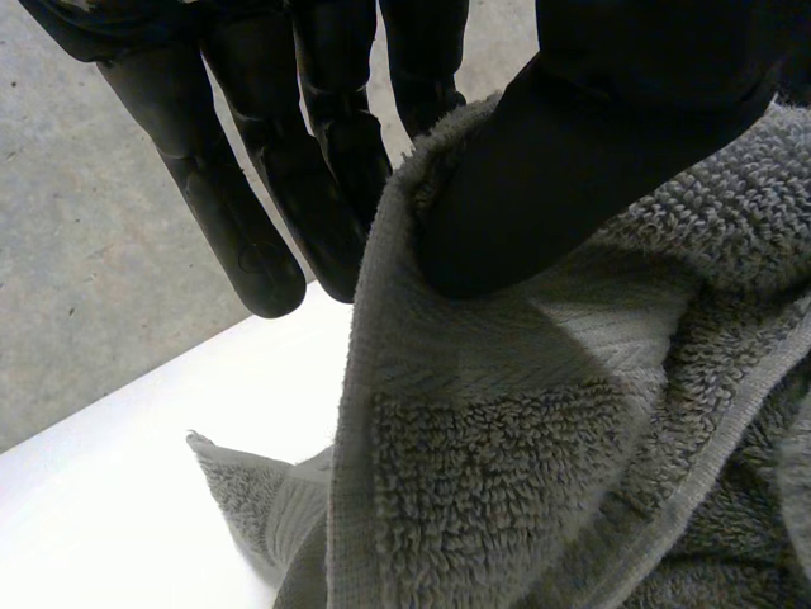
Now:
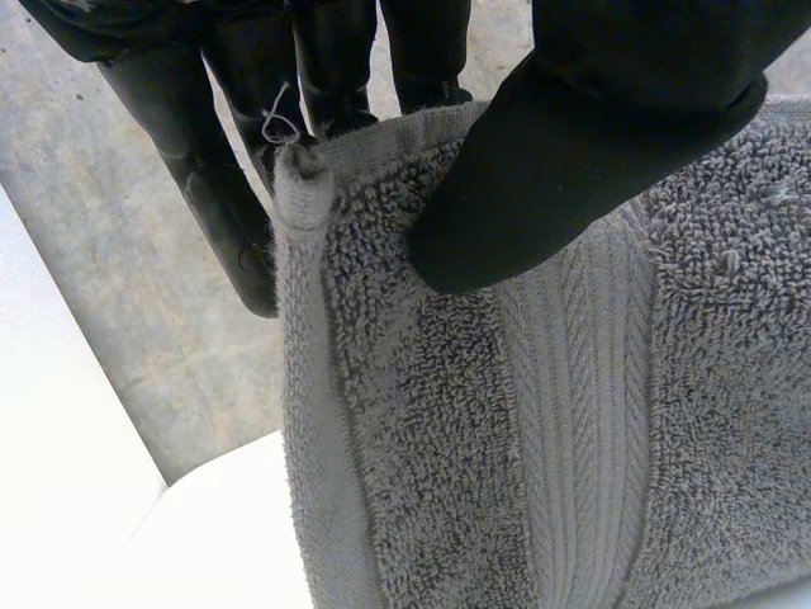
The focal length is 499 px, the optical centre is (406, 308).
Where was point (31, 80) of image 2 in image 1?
out of view
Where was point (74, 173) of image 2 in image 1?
out of view
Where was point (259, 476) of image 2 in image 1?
out of view
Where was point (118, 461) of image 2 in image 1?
out of view
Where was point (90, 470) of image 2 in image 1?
out of view
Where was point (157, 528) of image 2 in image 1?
out of view
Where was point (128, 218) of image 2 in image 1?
out of view
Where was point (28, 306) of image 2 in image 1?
out of view
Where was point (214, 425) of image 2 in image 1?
out of view
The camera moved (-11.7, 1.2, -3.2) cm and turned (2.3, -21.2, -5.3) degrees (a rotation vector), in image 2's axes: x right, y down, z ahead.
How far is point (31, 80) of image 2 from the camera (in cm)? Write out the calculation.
Same point in image 1: out of view, so can't triangulate
Depth ≈ 56.8 cm
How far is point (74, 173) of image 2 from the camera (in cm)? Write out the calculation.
Same point in image 1: out of view, so can't triangulate
Depth ≈ 58.7 cm
